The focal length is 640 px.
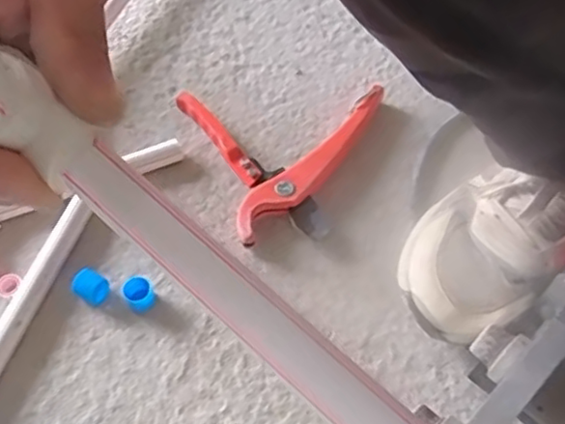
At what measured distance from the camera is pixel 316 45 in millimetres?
693

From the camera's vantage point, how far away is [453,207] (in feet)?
1.699

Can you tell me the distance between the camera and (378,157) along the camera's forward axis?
608 millimetres

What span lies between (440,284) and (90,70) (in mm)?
332

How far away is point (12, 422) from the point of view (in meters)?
0.467

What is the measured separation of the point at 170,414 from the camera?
1.550ft

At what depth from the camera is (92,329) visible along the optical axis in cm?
50.7

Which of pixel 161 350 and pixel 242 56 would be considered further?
pixel 242 56

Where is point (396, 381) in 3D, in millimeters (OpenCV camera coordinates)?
(86, 130, 488)

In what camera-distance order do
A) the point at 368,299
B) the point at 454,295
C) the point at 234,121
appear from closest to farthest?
the point at 454,295, the point at 368,299, the point at 234,121

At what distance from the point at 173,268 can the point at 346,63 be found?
509 millimetres

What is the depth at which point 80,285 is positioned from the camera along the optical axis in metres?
0.510

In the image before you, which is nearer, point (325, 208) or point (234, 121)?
point (325, 208)

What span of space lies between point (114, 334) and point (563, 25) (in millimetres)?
387

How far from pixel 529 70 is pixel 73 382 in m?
0.383

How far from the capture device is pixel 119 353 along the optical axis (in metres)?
0.496

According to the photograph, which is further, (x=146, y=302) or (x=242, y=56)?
(x=242, y=56)

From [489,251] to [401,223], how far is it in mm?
98

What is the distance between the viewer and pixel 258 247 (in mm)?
550

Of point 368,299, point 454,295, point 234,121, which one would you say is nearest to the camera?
point 454,295

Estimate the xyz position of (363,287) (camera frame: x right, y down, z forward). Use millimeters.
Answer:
(66, 63, 532)

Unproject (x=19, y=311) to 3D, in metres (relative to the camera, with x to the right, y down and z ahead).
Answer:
(-0.207, 0.079, 0.497)

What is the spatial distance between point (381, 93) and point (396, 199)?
0.382 ft
